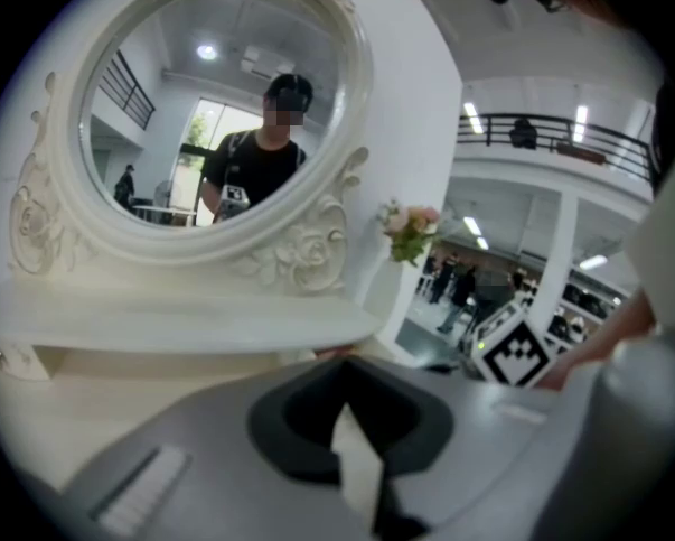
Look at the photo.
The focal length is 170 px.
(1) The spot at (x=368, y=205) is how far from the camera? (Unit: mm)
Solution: Roughly 398 mm
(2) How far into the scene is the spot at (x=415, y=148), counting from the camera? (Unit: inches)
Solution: Roughly 16.9 in
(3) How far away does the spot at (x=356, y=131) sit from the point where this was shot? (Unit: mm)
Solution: Roughly 264 mm
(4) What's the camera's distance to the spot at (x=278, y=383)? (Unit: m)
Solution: Roughly 0.064 m
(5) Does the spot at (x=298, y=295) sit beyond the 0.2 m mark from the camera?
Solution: Yes
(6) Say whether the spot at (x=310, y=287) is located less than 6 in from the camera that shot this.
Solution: No
